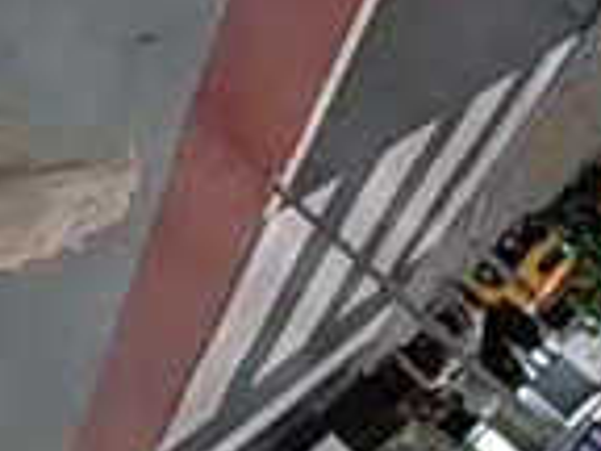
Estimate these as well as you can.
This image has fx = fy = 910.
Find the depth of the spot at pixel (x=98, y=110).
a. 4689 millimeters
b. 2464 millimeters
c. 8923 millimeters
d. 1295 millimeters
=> b
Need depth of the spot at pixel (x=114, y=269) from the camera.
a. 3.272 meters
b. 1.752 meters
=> a
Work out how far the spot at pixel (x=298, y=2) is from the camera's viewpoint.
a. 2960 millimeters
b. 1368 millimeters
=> a
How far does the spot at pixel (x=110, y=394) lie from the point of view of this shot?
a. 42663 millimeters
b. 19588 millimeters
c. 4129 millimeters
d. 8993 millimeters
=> c
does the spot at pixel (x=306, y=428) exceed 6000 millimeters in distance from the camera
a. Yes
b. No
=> a
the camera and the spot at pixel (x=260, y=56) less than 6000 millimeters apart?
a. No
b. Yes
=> b
